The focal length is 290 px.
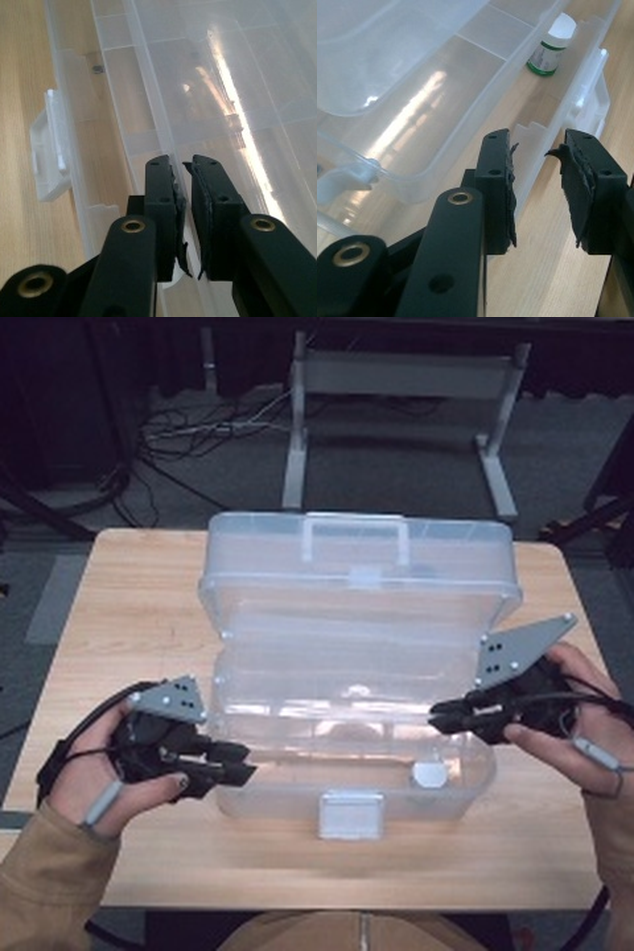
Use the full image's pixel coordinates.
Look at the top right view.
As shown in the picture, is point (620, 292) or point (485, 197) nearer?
point (485, 197)

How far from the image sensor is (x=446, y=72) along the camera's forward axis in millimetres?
306

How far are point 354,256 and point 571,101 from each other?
15.4 cm

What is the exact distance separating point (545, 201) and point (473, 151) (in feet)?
0.259

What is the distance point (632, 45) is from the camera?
355mm

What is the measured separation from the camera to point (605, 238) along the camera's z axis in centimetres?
7.8

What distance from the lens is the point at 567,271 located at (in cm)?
22.3

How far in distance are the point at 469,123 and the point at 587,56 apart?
0.400 feet

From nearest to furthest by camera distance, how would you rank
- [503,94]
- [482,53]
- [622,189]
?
1. [622,189]
2. [503,94]
3. [482,53]

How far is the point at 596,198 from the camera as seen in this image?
0.074 meters

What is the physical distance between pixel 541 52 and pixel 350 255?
28.0 centimetres

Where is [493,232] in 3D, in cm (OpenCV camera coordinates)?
(0.5, 2.1, 8.2)

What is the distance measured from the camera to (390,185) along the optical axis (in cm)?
24.2

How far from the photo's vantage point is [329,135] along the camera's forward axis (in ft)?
0.858

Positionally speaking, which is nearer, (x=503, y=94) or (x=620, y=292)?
(x=620, y=292)

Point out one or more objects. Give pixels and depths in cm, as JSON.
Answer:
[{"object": "small bottle", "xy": [553, 44], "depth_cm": 27.6}]

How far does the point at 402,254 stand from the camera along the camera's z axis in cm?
7.1

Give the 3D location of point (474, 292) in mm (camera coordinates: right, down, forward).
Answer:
(0, 23, 49)
